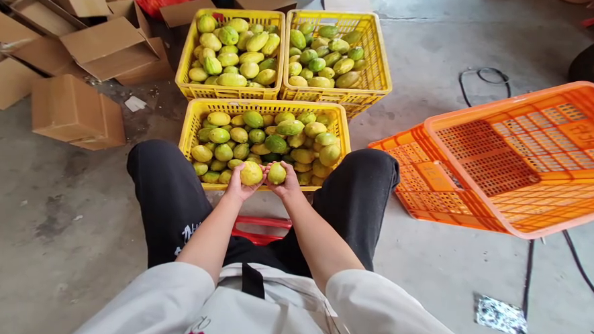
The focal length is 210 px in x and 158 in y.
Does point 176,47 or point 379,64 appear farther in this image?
point 176,47

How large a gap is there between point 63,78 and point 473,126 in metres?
1.623

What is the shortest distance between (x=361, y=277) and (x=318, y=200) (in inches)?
7.86

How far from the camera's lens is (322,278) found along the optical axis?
0.319 m

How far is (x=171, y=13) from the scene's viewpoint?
0.734 meters

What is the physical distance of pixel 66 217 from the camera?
68.5 cm

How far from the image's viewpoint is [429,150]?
0.684 meters

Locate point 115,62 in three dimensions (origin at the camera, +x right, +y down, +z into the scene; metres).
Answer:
(-0.727, -0.558, 0.642)

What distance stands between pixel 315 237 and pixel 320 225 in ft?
0.098

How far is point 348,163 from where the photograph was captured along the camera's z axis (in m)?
0.485

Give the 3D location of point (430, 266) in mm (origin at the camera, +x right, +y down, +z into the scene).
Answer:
(435, 438, 910)

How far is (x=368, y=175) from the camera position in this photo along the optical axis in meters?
0.446

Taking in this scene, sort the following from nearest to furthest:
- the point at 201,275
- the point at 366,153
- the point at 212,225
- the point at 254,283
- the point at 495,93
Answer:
the point at 201,275 < the point at 254,283 < the point at 212,225 < the point at 366,153 < the point at 495,93

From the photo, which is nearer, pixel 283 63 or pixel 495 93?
pixel 283 63

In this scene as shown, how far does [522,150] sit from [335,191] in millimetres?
1063

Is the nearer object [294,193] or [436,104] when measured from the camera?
[294,193]

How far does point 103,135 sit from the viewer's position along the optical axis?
626 millimetres

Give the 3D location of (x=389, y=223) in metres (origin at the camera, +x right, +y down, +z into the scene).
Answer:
(0.315, 0.260, 0.897)

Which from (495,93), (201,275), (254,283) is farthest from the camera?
(495,93)

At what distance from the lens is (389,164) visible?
47.0 centimetres

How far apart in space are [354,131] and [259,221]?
2.029 feet

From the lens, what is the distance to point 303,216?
42.1 centimetres

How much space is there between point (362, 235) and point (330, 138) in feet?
1.102
